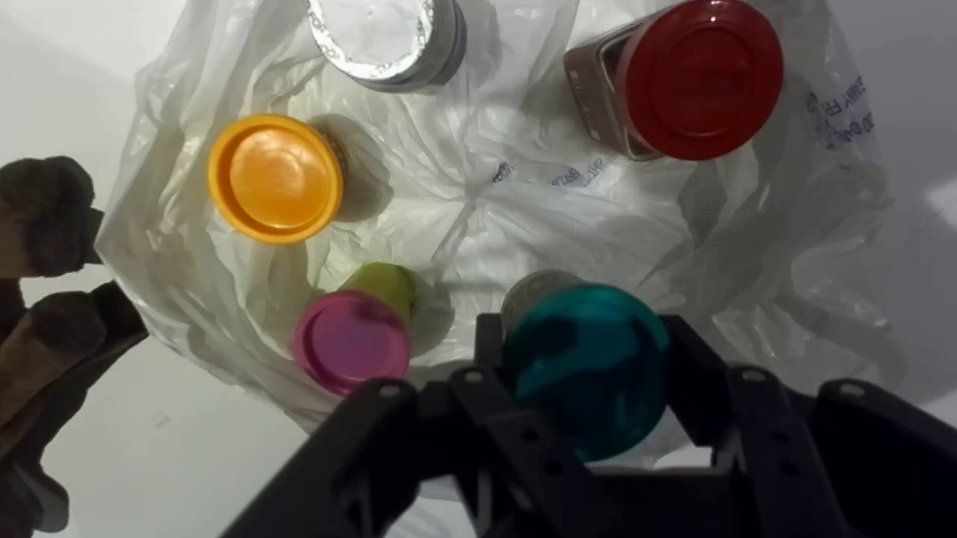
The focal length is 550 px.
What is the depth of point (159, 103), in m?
0.206
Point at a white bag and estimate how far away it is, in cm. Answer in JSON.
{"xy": [493, 199], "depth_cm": 25.9}
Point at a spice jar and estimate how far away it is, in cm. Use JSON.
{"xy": [676, 79], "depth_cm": 15.3}
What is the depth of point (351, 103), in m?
0.254
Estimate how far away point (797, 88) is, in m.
0.208
